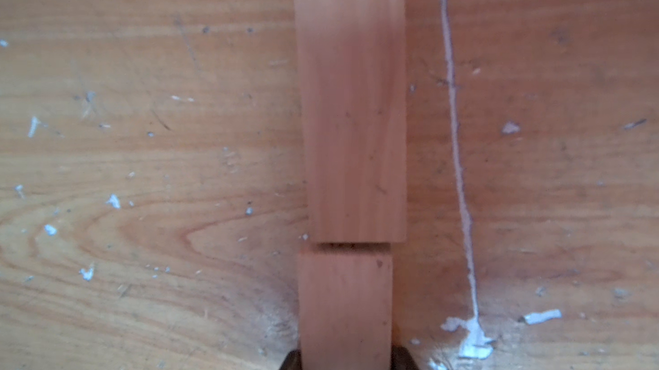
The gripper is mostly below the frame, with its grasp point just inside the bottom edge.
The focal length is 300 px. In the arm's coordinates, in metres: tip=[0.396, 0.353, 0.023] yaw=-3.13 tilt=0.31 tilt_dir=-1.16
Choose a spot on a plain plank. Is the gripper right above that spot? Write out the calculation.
Plain plank: pixel (344, 303)
Where the gripper would land: (351, 366)
Gap right in the image ≈ -0.001 m
Gap up in the image ≈ 0.025 m
Image right, in the arm's axes = (cos(yaw), sin(yaw)) = (cos(-3.13), sin(-3.13)) = (-1.000, -0.012)
Image up, in the arm's axes = (-sin(yaw), cos(yaw)) = (0.012, -1.000)
Move = gap right · image right + gap up · image up = -0.001 · (-1.000, -0.012) + 0.025 · (0.012, -1.000) = (0.001, -0.025) m
Goal = tip + move = (0.396, 0.353) + (0.001, -0.025) = (0.397, 0.328) m
Length of the move = √(0.001² + (-0.025)²) = 0.025 m
Lined up (within 0.02 m)? 0.025 ≥ 0.02, so no
